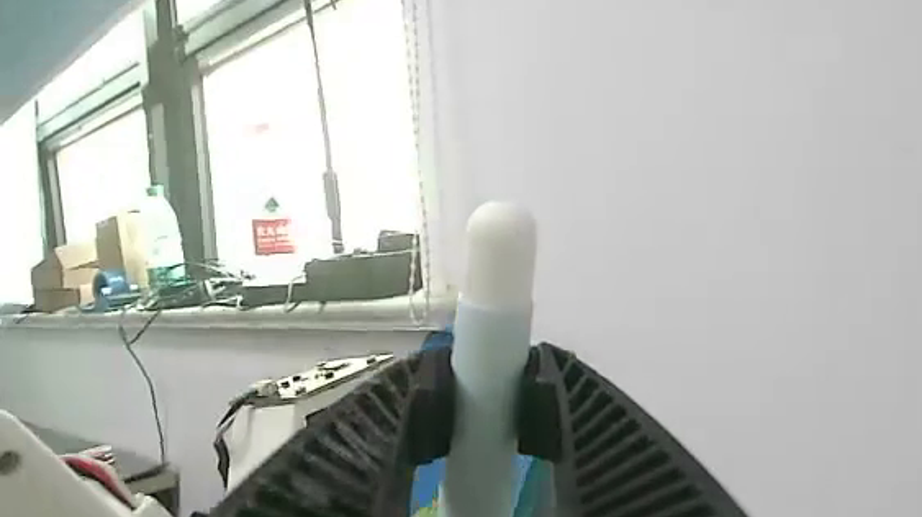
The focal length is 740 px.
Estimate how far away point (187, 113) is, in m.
1.486
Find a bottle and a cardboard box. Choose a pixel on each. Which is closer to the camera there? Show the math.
Bottle: at (161, 236), depth ≈ 148.2 cm
Cardboard box: at (71, 264), depth ≈ 169.3 cm
Comparison: 148.2 < 169.3
Closer to the camera: bottle
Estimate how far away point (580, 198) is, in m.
0.656
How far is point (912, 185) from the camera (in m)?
0.473
